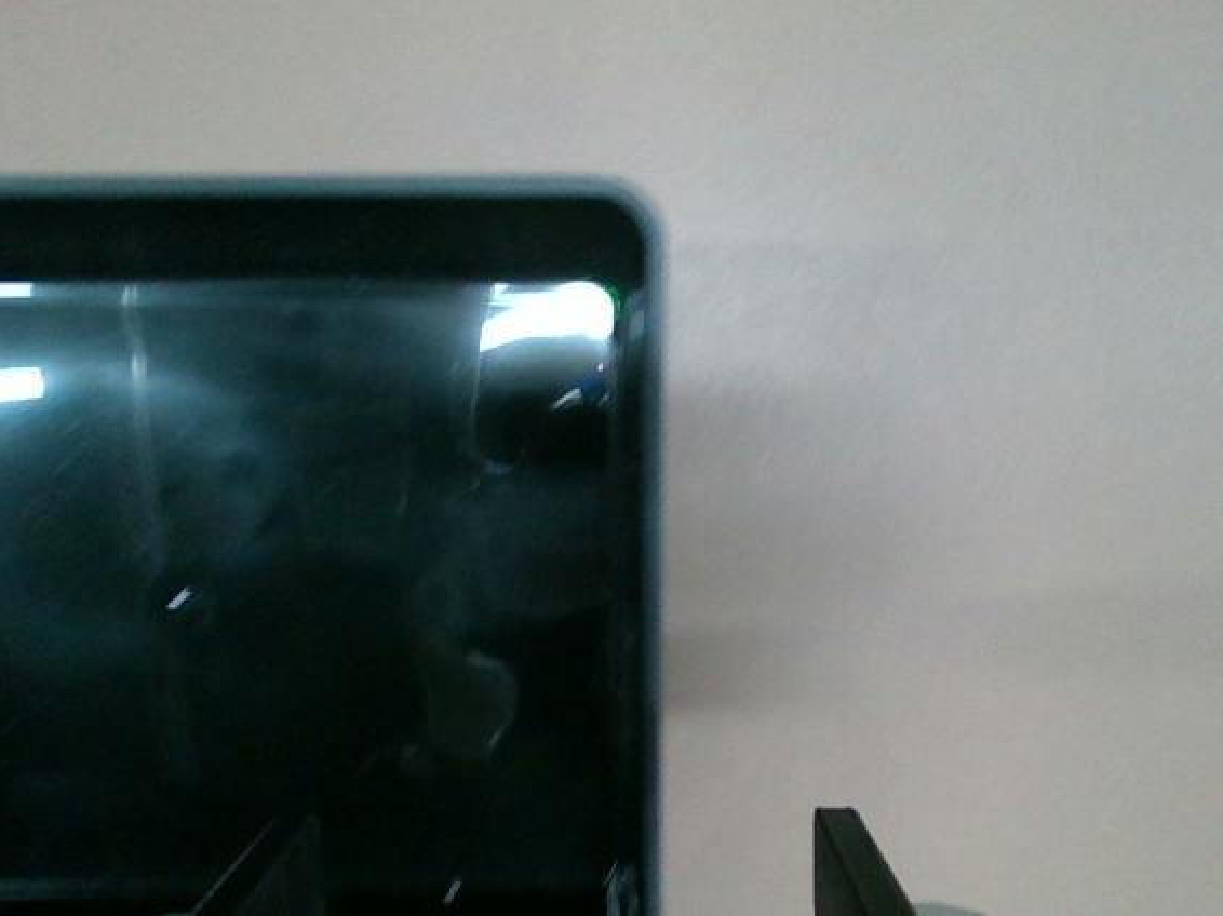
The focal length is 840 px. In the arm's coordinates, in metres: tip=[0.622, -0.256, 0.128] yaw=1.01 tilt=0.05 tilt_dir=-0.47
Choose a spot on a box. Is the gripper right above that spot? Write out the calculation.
Box: at (294, 454)
Where the gripper would land: (587, 625)
Offset right in the image ~ -0.101 m
Offset up in the image ~ 0.063 m
Image right, in the arm's axes = (cos(yaw), sin(yaw)) = (cos(1.01), sin(1.01)) = (0.532, 0.847)
Image up, in the arm's axes = (-sin(yaw), cos(yaw)) = (-0.847, 0.532)
Move = offset right * image right + offset up * image up = -0.101 * (0.532, 0.847) + 0.063 * (-0.847, 0.532) = (-0.107, -0.052) m
Target = tip + move = (0.622, -0.256) + (-0.107, -0.052) = (0.515, -0.308) m
Length of the move = sqrt((-0.107)**2 + (-0.052)**2) = 0.119 m
Lined up (within 0.02 m)? 0.119 >= 0.02, so no
